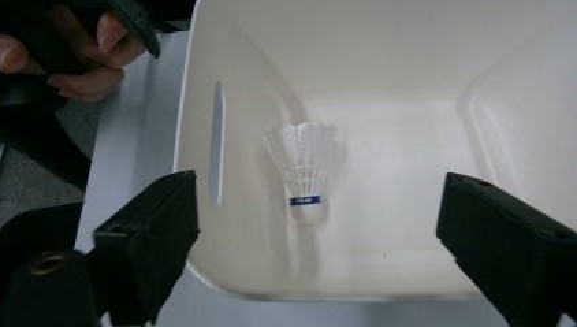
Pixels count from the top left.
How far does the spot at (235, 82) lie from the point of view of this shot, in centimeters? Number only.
21.9
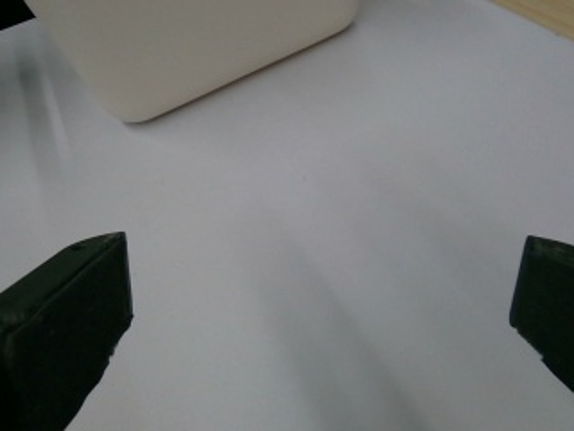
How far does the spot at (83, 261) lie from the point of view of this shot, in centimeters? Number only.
7.6
